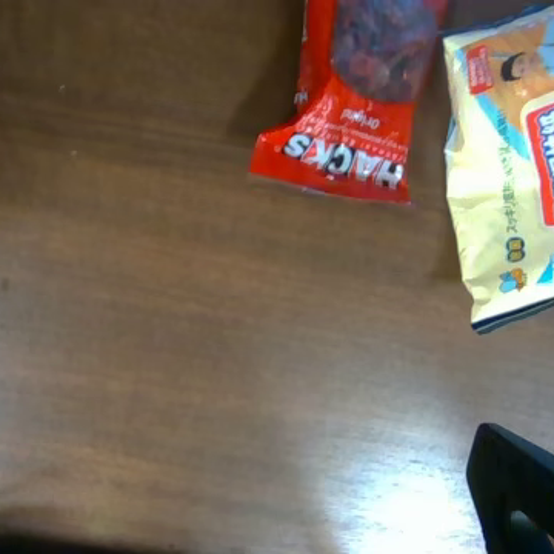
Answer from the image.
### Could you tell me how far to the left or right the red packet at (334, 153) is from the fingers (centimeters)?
7.3 centimeters to the right

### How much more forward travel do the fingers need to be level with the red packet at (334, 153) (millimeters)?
approximately 275 millimeters

